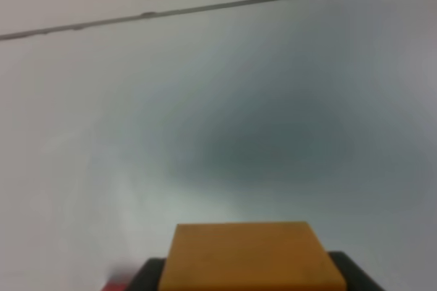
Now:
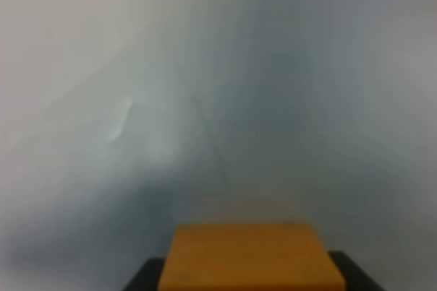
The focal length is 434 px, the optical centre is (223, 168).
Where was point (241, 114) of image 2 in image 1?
[149, 171]
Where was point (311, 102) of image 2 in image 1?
[183, 167]
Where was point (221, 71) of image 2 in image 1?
[139, 149]
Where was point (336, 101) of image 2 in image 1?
[194, 167]
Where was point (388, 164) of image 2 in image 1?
[220, 199]
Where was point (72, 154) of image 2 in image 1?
[63, 187]
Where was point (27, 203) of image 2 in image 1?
[39, 212]
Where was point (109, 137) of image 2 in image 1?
[82, 179]
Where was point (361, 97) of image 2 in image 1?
[206, 166]
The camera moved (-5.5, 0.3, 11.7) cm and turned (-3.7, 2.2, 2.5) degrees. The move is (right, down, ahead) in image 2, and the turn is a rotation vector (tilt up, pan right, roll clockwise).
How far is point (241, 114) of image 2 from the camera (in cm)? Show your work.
Match in image 1: (149, 171)
Lens distortion: small
Without the rotation = (149, 171) rotated by (3.7, -2.2, -2.5) degrees = (131, 146)
Disparity in x = 131 - 241 = -110 px
Pixels from centre = 131 - 223 = -92 px
Depth = (focal length * move right - pixels from centre * move ahead) / disparity = (434 * (-5.5) - (-92) * 11.7) / (-110) = (-2387 - (-1076.4)) / (-110) = -1310.6 / (-110) = 11.9 cm
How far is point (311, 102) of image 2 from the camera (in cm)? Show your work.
Match in image 1: (183, 167)
Lens distortion: small
Without the rotation = (183, 167) rotated by (3.7, -2.2, -2.5) degrees = (165, 141)
Disparity in x = 165 - 311 = -146 px
Pixels from centre = 165 - 223 = -58 px
Depth = (focal length * move right - pixels from centre * move ahead) / disparity = (434 * (-5.5) - (-58) * 11.7) / (-146) = (-2387 - (-678.6)) / (-146) = -1708.4 / (-146) = 11.7 cm
